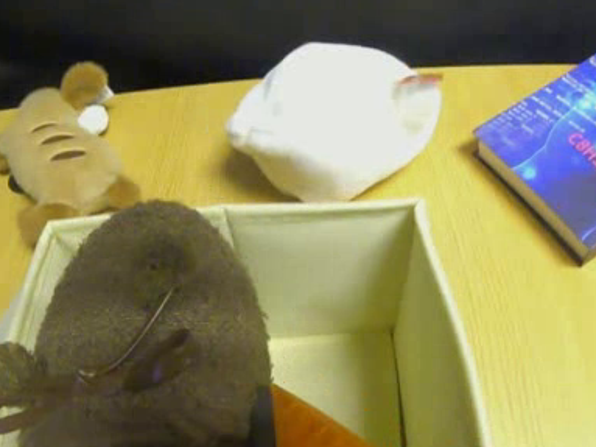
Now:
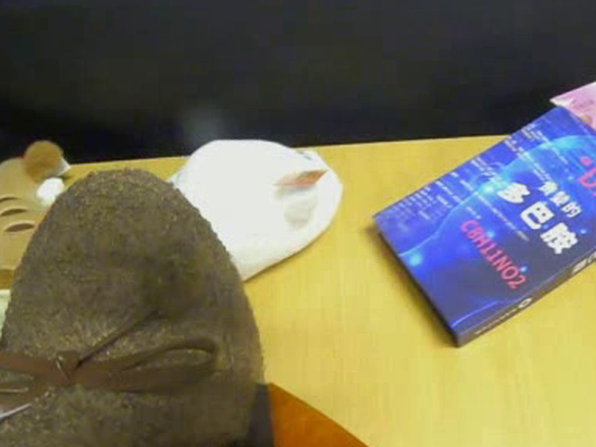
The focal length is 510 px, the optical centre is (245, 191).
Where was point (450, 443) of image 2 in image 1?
[582, 373]
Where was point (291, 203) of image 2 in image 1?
[409, 105]
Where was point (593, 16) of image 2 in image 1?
out of view
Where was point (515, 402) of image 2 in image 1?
out of view
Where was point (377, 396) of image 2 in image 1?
[515, 320]
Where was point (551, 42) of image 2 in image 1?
out of view
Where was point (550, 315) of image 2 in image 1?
out of view
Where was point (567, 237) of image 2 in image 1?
out of view
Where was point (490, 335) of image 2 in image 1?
out of view
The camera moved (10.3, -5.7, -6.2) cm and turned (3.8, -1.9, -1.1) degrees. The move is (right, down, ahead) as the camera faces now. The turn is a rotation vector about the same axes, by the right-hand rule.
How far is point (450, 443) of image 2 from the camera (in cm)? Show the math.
Same point in image 1: (582, 373)
Lens distortion: too large to triangulate
Estimated depth ≈ 33.8 cm
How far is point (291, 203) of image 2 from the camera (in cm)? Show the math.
Same point in image 1: (409, 105)
Lens distortion: too large to triangulate
Estimated depth ≈ 45.1 cm
